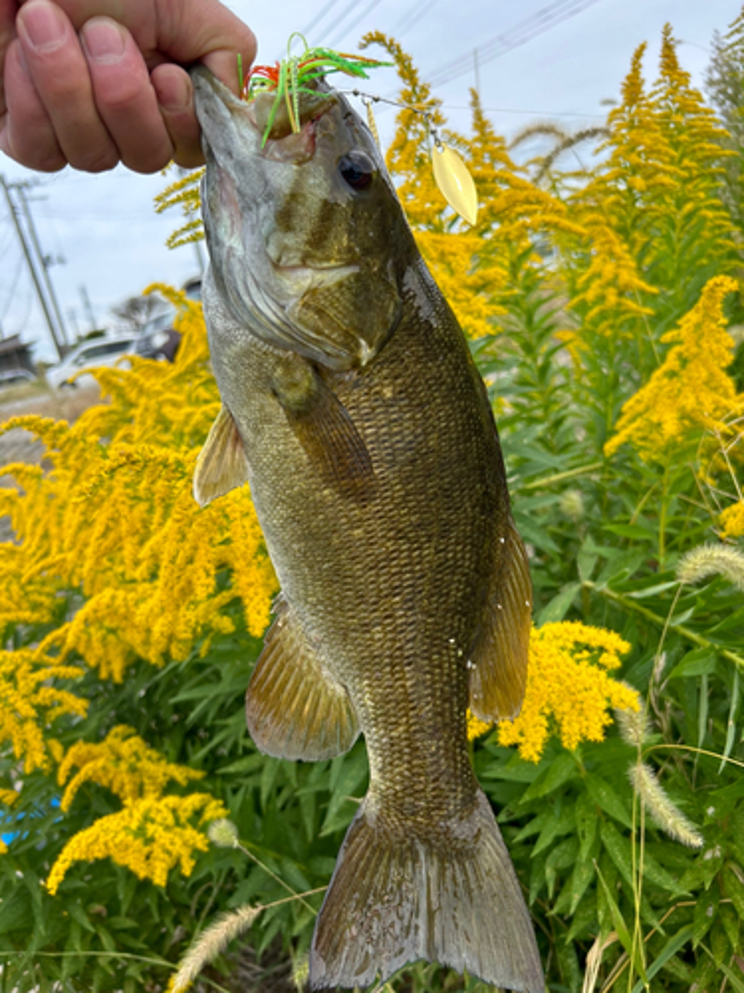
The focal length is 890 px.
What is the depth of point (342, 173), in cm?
32.3
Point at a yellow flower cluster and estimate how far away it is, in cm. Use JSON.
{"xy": [143, 839], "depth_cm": 49.4}
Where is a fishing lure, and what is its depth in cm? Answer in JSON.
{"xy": [354, 66], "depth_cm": 30.7}
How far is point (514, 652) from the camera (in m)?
0.375
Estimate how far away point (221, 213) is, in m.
0.327
